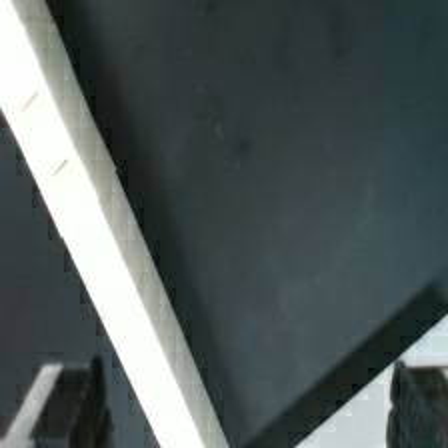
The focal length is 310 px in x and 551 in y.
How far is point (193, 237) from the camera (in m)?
0.19
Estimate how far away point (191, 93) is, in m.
0.17
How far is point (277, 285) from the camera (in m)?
0.20
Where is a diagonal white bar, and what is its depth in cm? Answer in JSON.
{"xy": [111, 241], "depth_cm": 15.3}
